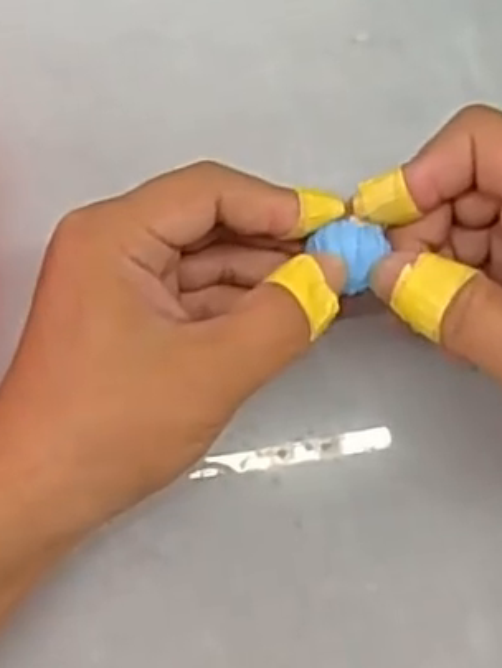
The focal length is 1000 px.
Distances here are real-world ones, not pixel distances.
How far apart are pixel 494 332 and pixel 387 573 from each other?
0.372 ft

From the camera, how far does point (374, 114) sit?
401mm

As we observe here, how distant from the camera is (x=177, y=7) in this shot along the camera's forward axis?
0.404 metres

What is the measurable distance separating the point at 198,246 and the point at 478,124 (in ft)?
0.321

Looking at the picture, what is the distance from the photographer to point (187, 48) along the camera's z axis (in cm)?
40.3

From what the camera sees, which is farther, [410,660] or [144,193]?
[410,660]

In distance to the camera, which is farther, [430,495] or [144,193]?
[430,495]

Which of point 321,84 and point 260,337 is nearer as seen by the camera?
point 260,337

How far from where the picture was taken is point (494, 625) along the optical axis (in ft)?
1.226

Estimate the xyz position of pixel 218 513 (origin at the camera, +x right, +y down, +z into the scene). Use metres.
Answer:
(-0.012, 0.064, 0.371)

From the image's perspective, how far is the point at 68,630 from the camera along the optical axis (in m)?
0.361

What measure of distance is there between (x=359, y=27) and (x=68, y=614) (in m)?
0.255

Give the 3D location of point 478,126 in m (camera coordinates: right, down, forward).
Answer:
(0.070, -0.065, 0.310)

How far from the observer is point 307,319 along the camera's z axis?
12.03 inches

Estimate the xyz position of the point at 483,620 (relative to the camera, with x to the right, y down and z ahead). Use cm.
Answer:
(8.1, 10.0, 37.4)

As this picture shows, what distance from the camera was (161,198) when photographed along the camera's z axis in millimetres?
303

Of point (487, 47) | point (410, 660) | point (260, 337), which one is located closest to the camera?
point (260, 337)

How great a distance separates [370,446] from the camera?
1.235 feet

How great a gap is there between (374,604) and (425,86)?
200mm

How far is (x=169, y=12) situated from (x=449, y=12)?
11.7 centimetres

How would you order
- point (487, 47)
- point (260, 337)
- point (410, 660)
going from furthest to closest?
1. point (487, 47)
2. point (410, 660)
3. point (260, 337)

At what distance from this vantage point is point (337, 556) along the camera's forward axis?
0.372 metres

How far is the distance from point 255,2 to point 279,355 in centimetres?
17.6
